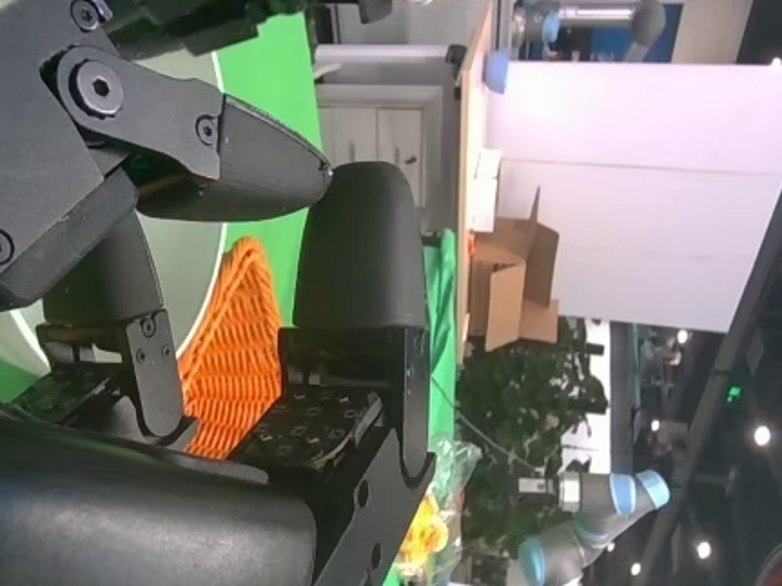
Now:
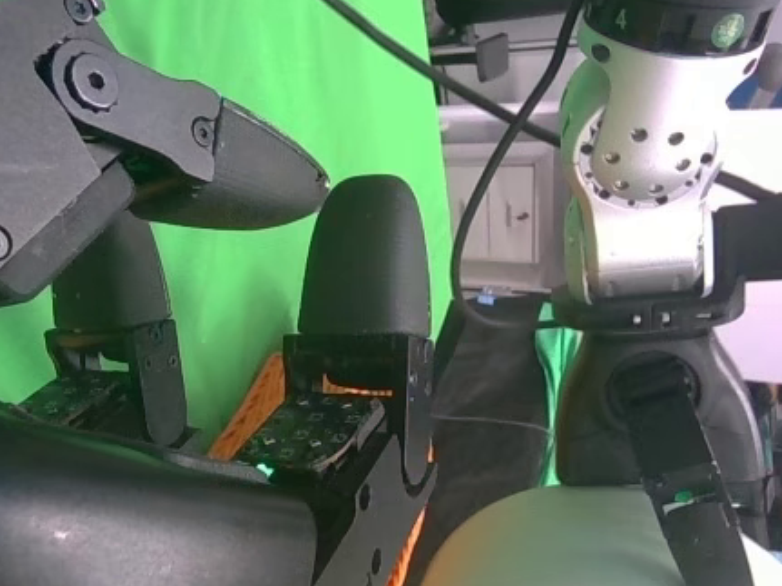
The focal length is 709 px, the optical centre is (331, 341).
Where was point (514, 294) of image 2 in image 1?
hidden
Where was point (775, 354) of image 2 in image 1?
[640, 295]
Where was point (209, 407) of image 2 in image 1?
hidden
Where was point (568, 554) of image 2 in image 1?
hidden
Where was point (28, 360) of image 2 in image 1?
out of view
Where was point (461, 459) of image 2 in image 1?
hidden
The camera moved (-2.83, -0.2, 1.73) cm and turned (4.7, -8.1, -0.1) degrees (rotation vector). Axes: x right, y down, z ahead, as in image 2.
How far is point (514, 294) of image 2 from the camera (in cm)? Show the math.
In image 1: hidden, so can't triangulate
Estimated depth ≈ 138.7 cm
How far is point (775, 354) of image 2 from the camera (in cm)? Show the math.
In image 1: (640, 295)
Lens distortion: small
Corrected for the turn = (640, 295) rotated by (-4.7, 8.1, 0.1) degrees = (767, 353)
Shift in x = 767 - 775 = -8 px, too small to triangulate
Estimated depth ≈ 249.3 cm
